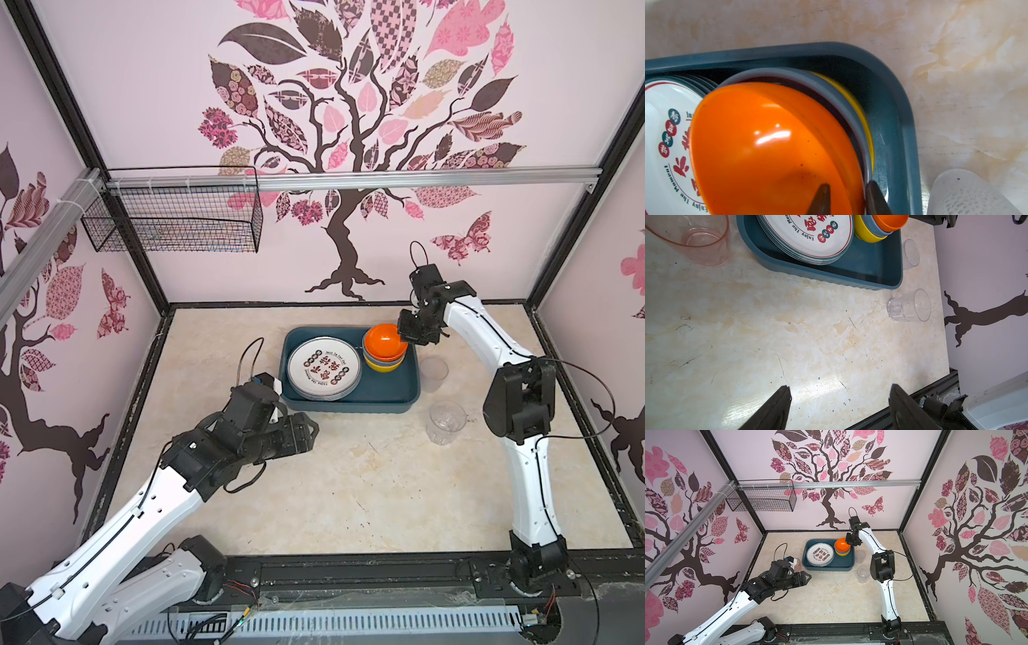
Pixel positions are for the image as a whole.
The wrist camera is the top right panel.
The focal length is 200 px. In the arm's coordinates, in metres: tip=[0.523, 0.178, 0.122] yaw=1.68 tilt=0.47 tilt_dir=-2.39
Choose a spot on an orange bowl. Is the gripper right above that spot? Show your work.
Orange bowl: pixel (761, 156)
Where the gripper would land: (845, 192)
Error right in the image ~ -0.060 m
Error up in the image ~ 0.002 m
Image right, in the arm's axes = (cos(yaw), sin(yaw)) = (cos(1.68), sin(1.68)) = (-0.109, 0.994)
Image up, in the arm's axes = (-sin(yaw), cos(yaw)) = (-0.994, -0.109)
Move = error right * image right + error up * image up = -0.060 * (-0.109, 0.994) + 0.002 * (-0.994, -0.109) = (0.005, -0.060) m
Goal = tip + move = (0.523, 0.178) + (0.005, -0.060) = (0.528, 0.118) m
Length of the move = sqrt(0.005**2 + (-0.060)**2) = 0.060 m
Lined up (within 0.02 m)? 0.060 >= 0.02, so no
